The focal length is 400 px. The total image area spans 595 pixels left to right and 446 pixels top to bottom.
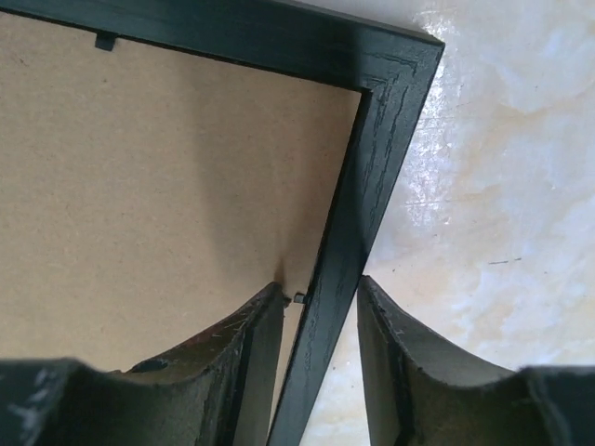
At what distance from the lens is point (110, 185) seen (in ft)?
0.43

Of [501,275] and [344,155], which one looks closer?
[344,155]

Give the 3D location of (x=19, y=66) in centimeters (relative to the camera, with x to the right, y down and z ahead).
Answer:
(-7.4, -4.2, 11.2)

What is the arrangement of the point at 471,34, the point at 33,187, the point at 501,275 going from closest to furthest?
the point at 471,34 → the point at 33,187 → the point at 501,275

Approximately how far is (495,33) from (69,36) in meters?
0.11

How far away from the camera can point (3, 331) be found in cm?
16.9

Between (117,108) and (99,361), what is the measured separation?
0.12 metres

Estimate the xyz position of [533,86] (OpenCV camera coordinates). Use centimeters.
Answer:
(7.0, -4.0, 11.3)

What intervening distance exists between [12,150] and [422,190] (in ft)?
0.42

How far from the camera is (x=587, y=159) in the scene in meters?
0.13

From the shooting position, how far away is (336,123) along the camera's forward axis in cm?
11.9

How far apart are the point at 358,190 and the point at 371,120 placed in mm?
23

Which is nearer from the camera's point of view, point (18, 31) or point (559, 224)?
point (18, 31)

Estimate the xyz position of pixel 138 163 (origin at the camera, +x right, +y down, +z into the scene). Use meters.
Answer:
(-0.049, -0.018, 0.127)

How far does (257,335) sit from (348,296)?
7.1cm

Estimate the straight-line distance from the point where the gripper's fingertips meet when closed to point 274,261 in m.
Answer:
0.02

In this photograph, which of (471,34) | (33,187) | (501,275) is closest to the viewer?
(471,34)

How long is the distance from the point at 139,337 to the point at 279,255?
7.3 centimetres

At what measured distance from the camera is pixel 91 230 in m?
0.14

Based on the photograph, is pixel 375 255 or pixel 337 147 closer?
pixel 337 147

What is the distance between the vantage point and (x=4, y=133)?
12.2 cm

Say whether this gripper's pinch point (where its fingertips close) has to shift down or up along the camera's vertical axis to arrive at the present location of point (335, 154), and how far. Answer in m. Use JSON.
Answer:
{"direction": "up", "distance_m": 0.043}

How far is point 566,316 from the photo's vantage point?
0.549 ft

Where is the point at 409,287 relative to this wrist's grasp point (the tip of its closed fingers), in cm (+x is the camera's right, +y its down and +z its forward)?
(3.8, 0.4, 0.9)

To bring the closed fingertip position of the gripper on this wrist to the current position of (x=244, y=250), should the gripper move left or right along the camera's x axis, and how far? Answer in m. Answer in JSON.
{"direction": "left", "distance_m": 0.026}

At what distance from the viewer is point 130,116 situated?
0.12m

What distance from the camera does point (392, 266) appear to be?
151mm
